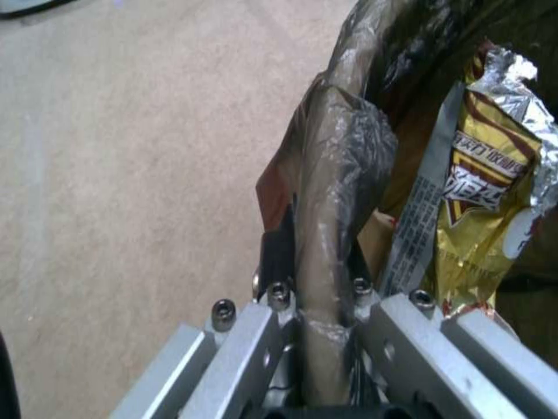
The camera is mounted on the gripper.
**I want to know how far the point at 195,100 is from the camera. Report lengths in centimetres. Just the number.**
75.5

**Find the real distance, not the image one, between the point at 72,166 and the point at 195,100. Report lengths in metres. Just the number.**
0.314

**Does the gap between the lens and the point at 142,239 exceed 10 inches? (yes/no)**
Yes.

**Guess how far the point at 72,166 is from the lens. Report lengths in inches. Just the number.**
26.1

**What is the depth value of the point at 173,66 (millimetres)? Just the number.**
842

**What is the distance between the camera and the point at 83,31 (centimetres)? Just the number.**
98.5

